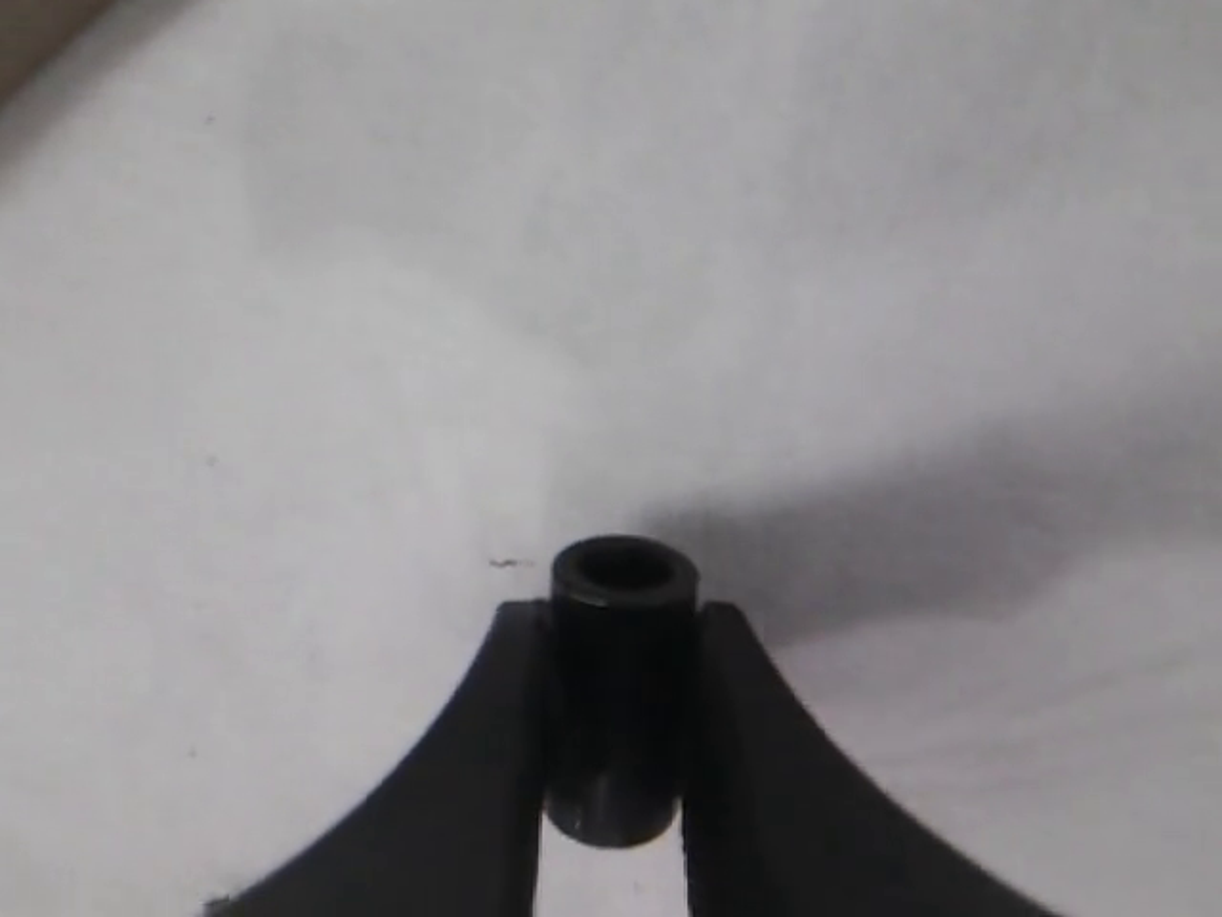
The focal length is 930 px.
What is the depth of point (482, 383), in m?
0.130
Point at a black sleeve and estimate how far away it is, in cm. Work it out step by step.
Pixel: (619, 715)
Endpoints: (620, 847), (624, 536)
Apparent size = √((624 - 620)² + (847 - 536)²) = 311 px
Actual size ≈ 3.7 cm
Depth = focal length × actual size / apparent size = 930 × 3.7 / 311 = 11.1 cm
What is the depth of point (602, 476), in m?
0.130
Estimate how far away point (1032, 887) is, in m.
0.130
